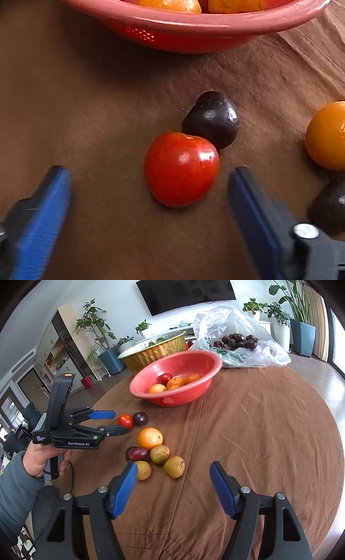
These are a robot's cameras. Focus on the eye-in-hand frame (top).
Tell me the distance between the spot at pixel (134, 133) and the red tomato at (179, 167).
0.043 m.
Is the red tomato at (179, 167) at less than 0.2 m from the camera?
Yes.
Guess how far the spot at pixel (203, 265) is from the lens.
0.126 m.
How far is the dark plum at (210, 119) located from the red colander at (306, 14)?
0.068 m.
What distance separates the dark plum at (210, 119) from the camera?
0.135 m.
Farther one, the red colander at (306, 14) or the spot at pixel (107, 69)?
The spot at pixel (107, 69).
Please give distance of the spot at pixel (71, 98) from the spot at pixel (203, 265).
0.111 m.
